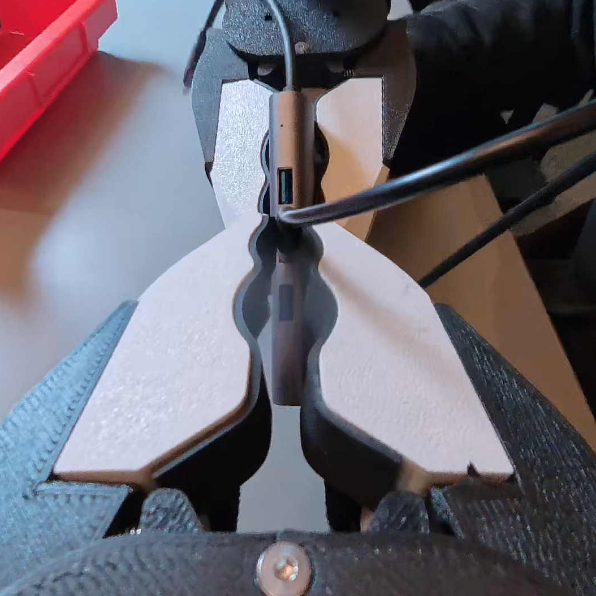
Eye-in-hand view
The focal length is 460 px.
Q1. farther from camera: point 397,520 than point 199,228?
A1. no

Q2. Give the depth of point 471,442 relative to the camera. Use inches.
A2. 2.8

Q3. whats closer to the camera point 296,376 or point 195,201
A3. point 296,376

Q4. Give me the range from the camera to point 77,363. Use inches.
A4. 3.2

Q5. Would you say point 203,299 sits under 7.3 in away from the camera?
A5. yes

